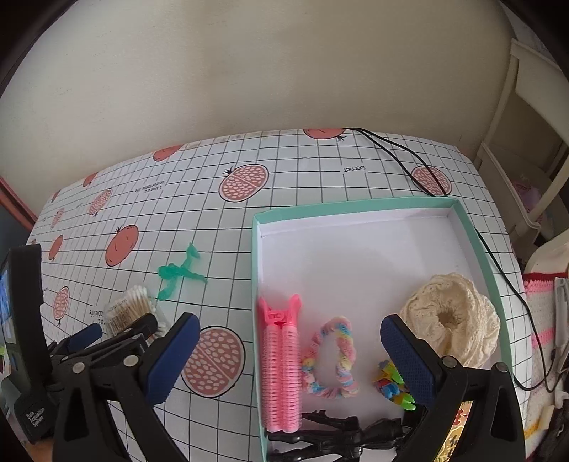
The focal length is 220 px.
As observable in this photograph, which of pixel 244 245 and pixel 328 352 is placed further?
pixel 244 245

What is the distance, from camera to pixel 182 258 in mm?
224

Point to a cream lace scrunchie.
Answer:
[452,316]

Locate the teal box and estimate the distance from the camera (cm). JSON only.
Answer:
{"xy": [255, 255], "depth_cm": 18.3}

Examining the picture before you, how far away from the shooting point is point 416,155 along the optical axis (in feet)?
0.801

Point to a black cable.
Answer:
[394,157]

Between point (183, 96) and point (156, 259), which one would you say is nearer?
point (156, 259)

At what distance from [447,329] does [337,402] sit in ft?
0.343

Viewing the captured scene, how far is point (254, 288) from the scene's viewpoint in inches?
6.60

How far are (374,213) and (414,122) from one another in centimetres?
28.1

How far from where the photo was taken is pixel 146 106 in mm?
310

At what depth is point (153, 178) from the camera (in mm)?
308

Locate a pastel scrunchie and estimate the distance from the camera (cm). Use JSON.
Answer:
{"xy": [330, 363], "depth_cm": 15.9}

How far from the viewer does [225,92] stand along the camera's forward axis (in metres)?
0.310

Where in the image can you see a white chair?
[542,89]

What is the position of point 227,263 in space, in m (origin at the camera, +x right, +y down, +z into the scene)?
(-0.062, 0.013, 0.216)

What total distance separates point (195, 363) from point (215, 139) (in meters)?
0.343

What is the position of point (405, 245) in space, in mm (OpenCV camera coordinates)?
(120, -5, 201)

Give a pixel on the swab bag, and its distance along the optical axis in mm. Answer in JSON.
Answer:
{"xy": [129, 309], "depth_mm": 172}

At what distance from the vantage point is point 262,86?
0.992ft

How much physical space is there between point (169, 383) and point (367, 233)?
0.676 ft

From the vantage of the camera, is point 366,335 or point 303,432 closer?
point 303,432

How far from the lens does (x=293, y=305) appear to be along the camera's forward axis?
158mm
